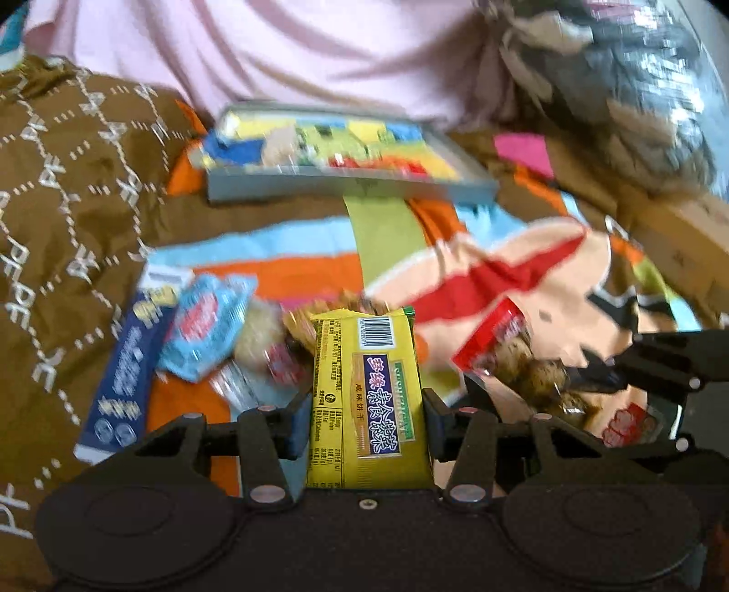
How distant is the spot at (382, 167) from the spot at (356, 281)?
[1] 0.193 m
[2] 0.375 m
1
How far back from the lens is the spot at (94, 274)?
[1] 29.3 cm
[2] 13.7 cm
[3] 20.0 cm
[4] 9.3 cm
3
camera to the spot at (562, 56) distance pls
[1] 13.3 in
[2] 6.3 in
1
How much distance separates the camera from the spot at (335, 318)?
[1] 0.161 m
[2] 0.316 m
1
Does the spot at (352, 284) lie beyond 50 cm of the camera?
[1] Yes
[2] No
2
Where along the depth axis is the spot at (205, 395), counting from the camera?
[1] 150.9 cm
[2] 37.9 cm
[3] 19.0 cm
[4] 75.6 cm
3
